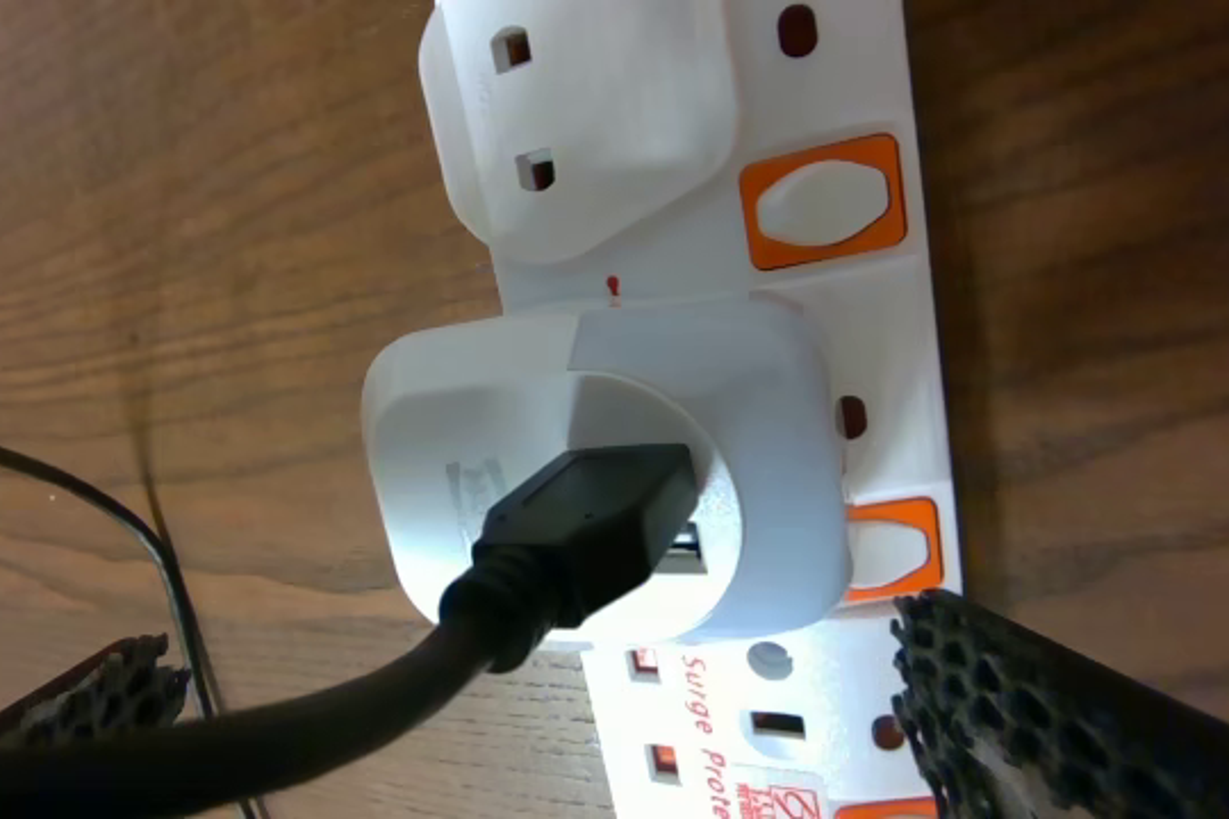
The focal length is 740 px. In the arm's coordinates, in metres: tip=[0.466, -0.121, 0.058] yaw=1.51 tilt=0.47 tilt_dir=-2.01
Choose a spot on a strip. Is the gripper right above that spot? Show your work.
Strip: at (811, 706)
Where the gripper would land: (645, 497)
Offset right in the picture ≈ 0.037 m
Offset up in the picture ≈ -0.022 m
Picture right, in the arm's axes = (cos(yaw), sin(yaw)) = (cos(1.51), sin(1.51)) = (0.061, 0.998)
Picture up, in the arm's axes = (-sin(yaw), cos(yaw)) = (-0.998, 0.061)
Move = offset right × picture right + offset up × picture up = 0.037 × (0.061, 0.998) + (-0.022) × (-0.998, 0.061) = (0.024, 0.036) m
New position = tip + move = (0.466, -0.121) + (0.024, 0.036) = (0.490, -0.085) m
Length of the move = √(0.024² + 0.036²) = 0.043 m
Lined up (within 0.02 m)? 0.043 ≥ 0.02, so no
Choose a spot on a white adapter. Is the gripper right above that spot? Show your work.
White adapter: at (697, 390)
Where the gripper would land: (645, 497)
Offset right in the picture ≈ 0.021 m
Offset up in the picture ≈ 0.038 m
Picture right, in the arm's axes = (cos(yaw), sin(yaw)) = (cos(1.51), sin(1.51)) = (0.061, 0.998)
Picture up, in the arm's axes = (-sin(yaw), cos(yaw)) = (-0.998, 0.061)
Move = offset right × picture right + offset up × picture up = 0.021 × (0.061, 0.998) + 0.038 × (-0.998, 0.061) = (-0.037, 0.023) m
New position = tip + move = (0.466, -0.121) + (-0.037, 0.023) = (0.429, -0.098) m
Length of the move = √((-0.037)² + 0.023²) = 0.044 m
Lined up (within 0.02 m)? 0.044 ≥ 0.02, so no
